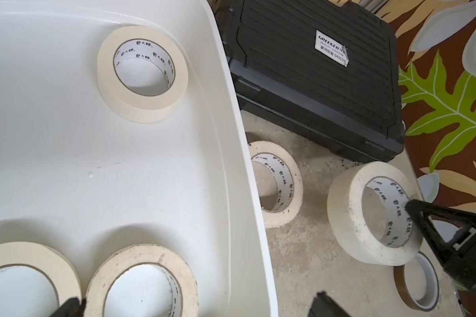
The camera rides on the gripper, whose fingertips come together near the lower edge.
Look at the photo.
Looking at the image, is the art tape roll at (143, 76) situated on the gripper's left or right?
left

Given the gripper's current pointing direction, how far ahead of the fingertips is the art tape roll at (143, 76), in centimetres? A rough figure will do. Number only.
33

